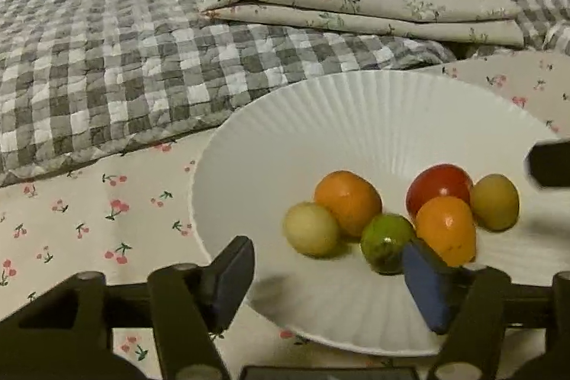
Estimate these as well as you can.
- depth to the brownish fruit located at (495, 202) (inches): 8
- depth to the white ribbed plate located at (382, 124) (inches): 12
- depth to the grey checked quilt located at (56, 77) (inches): 12
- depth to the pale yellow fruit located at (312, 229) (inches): 8
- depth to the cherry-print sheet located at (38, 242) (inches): 9
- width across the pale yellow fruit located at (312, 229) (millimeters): 26
